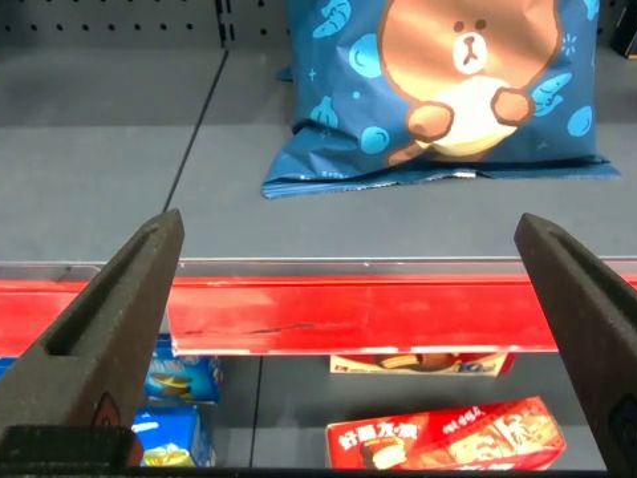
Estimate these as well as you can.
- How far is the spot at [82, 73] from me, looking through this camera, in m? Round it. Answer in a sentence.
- The spot at [82, 73] is at a depth of 0.37 meters.
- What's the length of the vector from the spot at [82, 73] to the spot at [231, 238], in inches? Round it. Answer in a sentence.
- The segment joining the spot at [82, 73] and the spot at [231, 238] has a length of 10 inches.
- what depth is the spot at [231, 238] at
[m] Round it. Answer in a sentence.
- Along the camera's viewing axis, the spot at [231, 238] is 0.22 meters out.
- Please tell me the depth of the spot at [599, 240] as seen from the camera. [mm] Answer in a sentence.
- The spot at [599, 240] lies at roughly 220 millimeters from the camera.
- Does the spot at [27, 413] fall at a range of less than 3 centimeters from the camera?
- No.
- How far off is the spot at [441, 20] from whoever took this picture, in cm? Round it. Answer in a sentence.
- Looking through the camera, the spot at [441, 20] is about 21 centimeters away.
